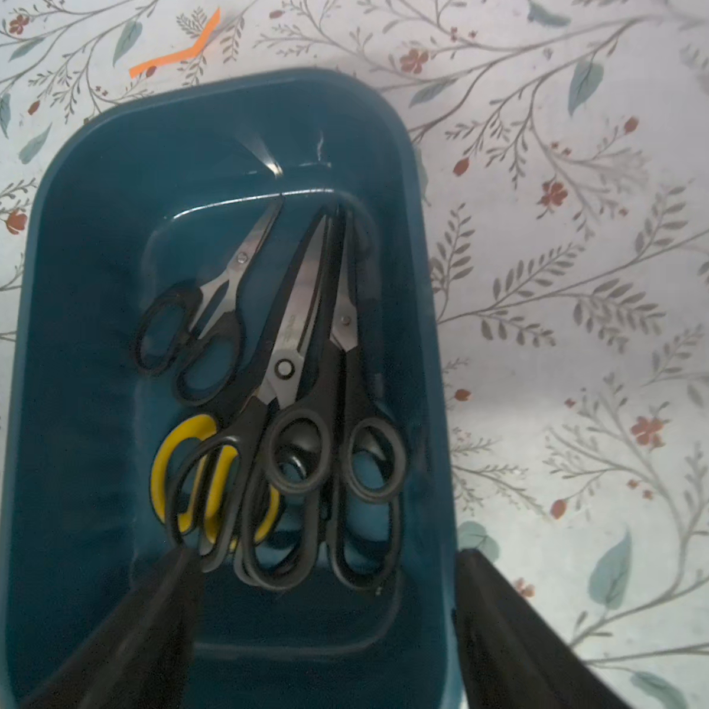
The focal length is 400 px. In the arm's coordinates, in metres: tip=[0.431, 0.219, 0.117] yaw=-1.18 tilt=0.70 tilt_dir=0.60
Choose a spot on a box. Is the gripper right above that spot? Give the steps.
Box: at (68, 367)
Spot straight below the gripper: (361, 508)
Gap right in the picture ≈ -0.133 m
Gap up in the picture ≈ 0.060 m
Picture right, in the arm's axes = (cos(yaw), sin(yaw)) = (cos(-1.18), sin(-1.18)) = (0.381, -0.925)
Picture up, in the arm's axes = (-sin(yaw), cos(yaw)) = (0.925, 0.381)
Move = gap right × picture right + gap up × picture up = -0.133 × (0.381, -0.925) + 0.060 × (0.925, 0.381) = (0.005, 0.146) m
Goal = tip + move = (0.431, 0.219) + (0.005, 0.146) = (0.436, 0.365) m
Length of the move = √(0.005² + 0.146²) = 0.146 m
Lined up (within 0.02 m)? 0.146 ≥ 0.02, so no
